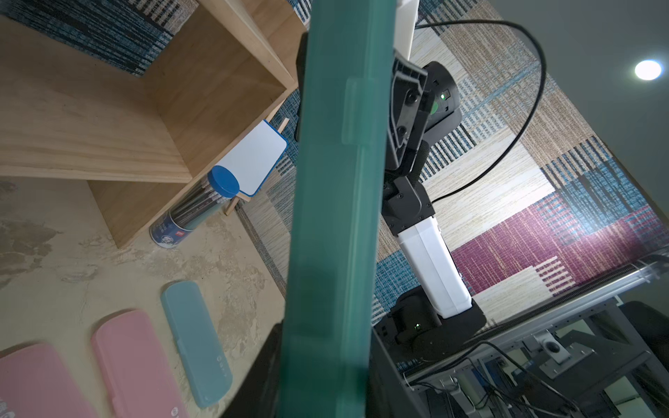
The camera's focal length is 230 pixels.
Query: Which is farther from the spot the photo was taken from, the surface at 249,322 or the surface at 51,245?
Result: The surface at 249,322.
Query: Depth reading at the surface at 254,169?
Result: 70.6 cm.
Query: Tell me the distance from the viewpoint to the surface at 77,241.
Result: 38.8 cm.
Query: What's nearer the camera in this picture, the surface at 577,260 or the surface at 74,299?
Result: The surface at 74,299.
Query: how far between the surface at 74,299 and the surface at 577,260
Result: 103.2 cm.
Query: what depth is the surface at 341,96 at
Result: 6.9 cm.
